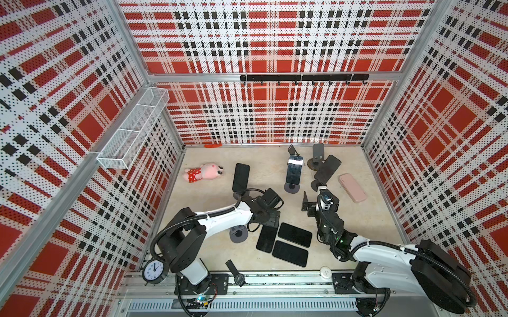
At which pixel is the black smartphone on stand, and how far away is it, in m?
(297, 255), 0.819 m
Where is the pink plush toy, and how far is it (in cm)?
(208, 171), 100.1 cm
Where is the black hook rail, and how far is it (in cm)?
(312, 78), 89.5 cm
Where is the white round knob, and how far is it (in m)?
(326, 272), 0.766 m
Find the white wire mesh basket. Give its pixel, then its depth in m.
(120, 152), 0.693 m
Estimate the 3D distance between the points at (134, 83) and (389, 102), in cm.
122.3
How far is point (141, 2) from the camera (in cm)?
71.2
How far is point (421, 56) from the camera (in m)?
0.83
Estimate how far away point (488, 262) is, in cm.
58.3
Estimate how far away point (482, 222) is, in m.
0.60
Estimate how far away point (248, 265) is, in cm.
79.6
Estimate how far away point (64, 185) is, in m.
0.55
